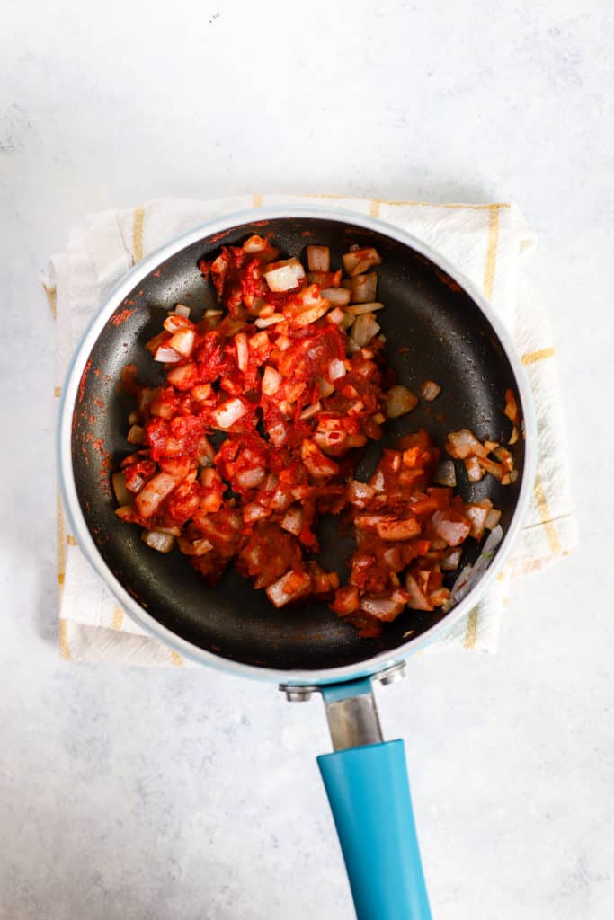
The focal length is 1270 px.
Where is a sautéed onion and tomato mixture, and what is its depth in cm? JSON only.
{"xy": [298, 443], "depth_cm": 56.0}
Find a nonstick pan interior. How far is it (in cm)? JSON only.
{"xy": [414, 357], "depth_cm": 56.9}
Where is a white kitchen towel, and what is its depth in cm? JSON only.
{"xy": [438, 228], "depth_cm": 57.1}
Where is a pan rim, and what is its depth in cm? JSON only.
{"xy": [78, 513], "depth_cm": 52.0}
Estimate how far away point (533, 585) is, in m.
0.602
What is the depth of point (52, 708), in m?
0.612
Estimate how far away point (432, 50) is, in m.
0.600
